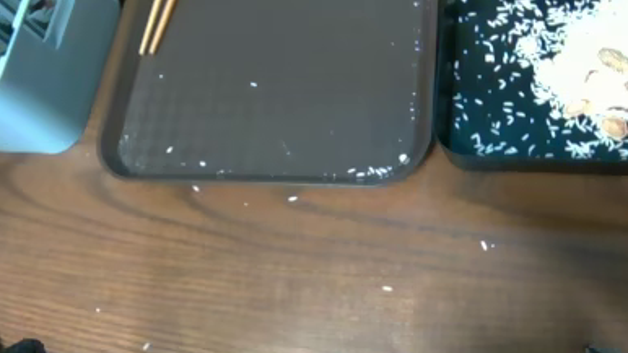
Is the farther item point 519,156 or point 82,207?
point 82,207

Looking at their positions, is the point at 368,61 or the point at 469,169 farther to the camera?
the point at 368,61

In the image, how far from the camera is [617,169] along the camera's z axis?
1.172 feet

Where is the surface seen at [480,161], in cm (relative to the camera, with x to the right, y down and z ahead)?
(11.8, -1.0, 37.7)

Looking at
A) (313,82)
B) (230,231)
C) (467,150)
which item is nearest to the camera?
(467,150)

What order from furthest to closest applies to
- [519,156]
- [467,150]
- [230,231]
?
[230,231] > [467,150] > [519,156]

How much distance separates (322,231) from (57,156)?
27.9 centimetres

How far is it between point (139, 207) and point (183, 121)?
87 millimetres

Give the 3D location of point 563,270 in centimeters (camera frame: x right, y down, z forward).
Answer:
(16.5, 6.3, 34.9)

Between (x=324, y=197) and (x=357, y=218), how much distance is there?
3.2 cm

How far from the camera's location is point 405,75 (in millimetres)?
435

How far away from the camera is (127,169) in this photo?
1.559 feet

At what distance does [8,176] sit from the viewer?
0.513 metres

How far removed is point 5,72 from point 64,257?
0.536 ft

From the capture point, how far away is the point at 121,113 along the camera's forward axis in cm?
50.2

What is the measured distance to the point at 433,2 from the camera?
0.451 meters

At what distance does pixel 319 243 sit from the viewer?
40.2 cm

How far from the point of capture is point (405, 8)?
1.507 ft

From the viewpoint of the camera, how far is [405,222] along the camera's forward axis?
0.390 meters

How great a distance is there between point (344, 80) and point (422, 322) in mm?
207

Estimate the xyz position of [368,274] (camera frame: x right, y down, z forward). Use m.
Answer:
(0.040, 0.071, 0.383)

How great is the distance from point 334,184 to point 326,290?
3.25 inches

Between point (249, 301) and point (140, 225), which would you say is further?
point (140, 225)
